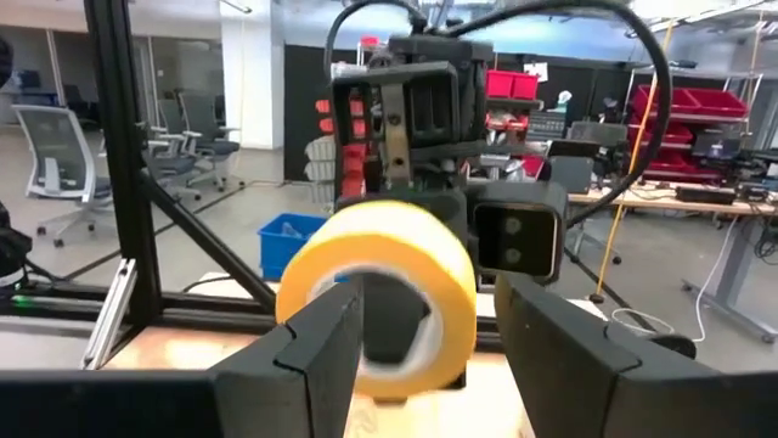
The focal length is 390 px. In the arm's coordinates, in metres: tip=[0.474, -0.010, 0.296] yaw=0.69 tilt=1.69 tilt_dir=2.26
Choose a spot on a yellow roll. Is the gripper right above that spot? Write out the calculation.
Yellow roll: pixel (378, 303)
Where the gripper would land: (428, 287)
Offset right in the image ≈ -0.014 m
Offset up in the image ≈ 0.018 m (as if seen from straight overhead; perspective puts the point's pixel below the landing spot)
Image right, in the arm's axes = (cos(yaw), sin(yaw)) = (cos(0.69), sin(0.69)) = (0.771, 0.637)
Image up, in the arm's axes = (-sin(yaw), cos(yaw)) = (-0.637, 0.771)
Move = offset right × image right + offset up × image up = -0.014 × (0.771, 0.637) + 0.018 × (-0.637, 0.771) = (-0.022, 0.005) m
Goal = tip + move = (0.474, -0.010) + (-0.022, 0.005) = (0.452, -0.005) m
Distance to move = √((-0.022)² + 0.005²) = 0.023 m
Lined up (within 0.02 m)? 0.023 ≥ 0.02, so no
